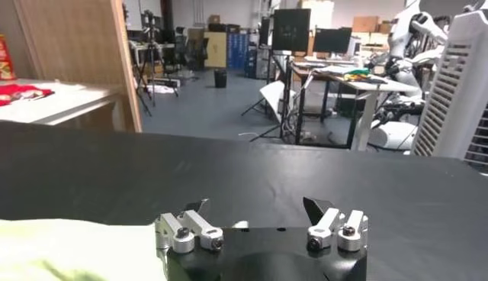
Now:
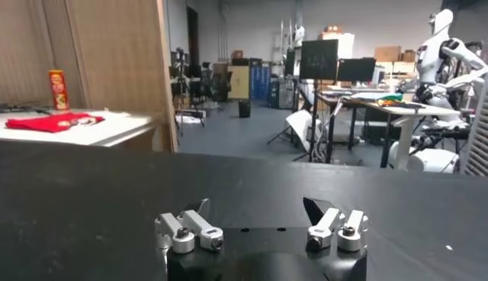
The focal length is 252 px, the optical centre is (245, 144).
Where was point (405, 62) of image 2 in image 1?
[381, 33]
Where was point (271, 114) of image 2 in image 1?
[248, 84]
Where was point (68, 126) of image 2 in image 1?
[8, 100]
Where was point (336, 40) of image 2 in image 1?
[309, 10]
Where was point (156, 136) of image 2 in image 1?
[116, 110]
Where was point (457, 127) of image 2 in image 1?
[413, 103]
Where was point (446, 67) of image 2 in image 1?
[415, 41]
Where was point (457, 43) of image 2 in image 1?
[425, 18]
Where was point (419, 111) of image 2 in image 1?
[381, 87]
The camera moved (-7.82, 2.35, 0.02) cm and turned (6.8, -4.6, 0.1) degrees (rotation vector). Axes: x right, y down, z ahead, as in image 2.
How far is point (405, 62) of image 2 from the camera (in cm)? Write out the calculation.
Same point in image 1: (381, 33)
Lens distortion: small
Corrected for the turn = (381, 33) rotated by (-6.8, 4.6, -0.1) degrees = (401, 63)
Parallax in x = 401 - 405 = -4 px, too small to triangulate
Depth by eye ≈ 608.1 cm
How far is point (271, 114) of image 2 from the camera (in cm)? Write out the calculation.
Same point in image 1: (248, 84)
Lens distortion: small
Corrected for the turn = (248, 84) rotated by (-6.8, 4.6, -0.1) degrees = (268, 115)
Parallax in x = 268 - 271 = -3 px, too small to triangulate
Depth by eye ≈ 581.8 cm
